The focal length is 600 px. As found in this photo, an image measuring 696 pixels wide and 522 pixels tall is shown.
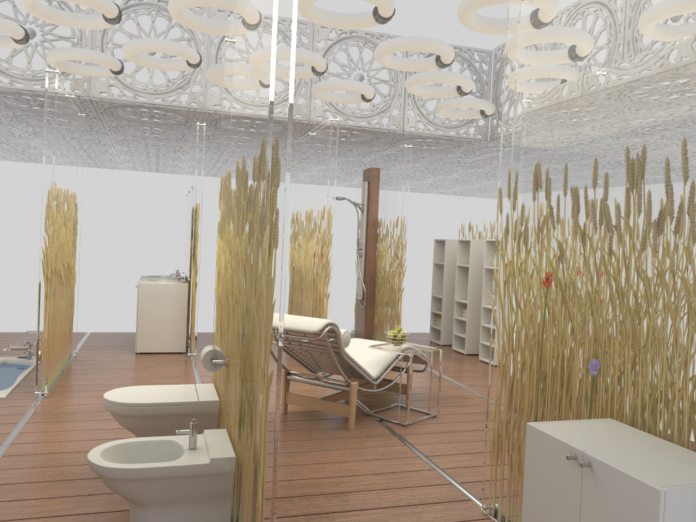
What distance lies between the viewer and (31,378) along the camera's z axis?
5413 millimetres

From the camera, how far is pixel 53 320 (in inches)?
196

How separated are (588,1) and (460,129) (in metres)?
5.62

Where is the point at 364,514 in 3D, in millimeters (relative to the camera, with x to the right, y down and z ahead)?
(82, 1246, 2958)

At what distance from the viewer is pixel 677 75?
78.1 inches

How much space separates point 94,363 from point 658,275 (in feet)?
18.4

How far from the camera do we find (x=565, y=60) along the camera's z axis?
8.35 feet

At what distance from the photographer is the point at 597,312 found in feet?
7.56

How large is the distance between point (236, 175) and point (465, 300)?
5371mm

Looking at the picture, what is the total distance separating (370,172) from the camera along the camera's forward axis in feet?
26.9

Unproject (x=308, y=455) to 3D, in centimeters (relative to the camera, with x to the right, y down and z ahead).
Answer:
(-25, 121, 376)

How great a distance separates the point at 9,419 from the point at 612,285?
4.01 metres

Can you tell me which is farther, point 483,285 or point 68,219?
point 483,285

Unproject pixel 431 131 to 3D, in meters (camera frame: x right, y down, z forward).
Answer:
(1.08, -1.68, 7.84)

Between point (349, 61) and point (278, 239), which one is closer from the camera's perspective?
point (278, 239)

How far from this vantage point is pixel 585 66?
7.94 ft

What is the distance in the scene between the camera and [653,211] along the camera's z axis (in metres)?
2.06

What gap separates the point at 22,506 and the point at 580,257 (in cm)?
280

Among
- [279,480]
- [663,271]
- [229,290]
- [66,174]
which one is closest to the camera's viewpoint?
[663,271]

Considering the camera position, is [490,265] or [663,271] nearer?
[663,271]

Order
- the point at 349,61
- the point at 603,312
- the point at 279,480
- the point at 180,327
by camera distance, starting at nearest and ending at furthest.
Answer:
the point at 603,312, the point at 279,480, the point at 180,327, the point at 349,61

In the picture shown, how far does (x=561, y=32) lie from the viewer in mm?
2578

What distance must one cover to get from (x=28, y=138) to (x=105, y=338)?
159 inches
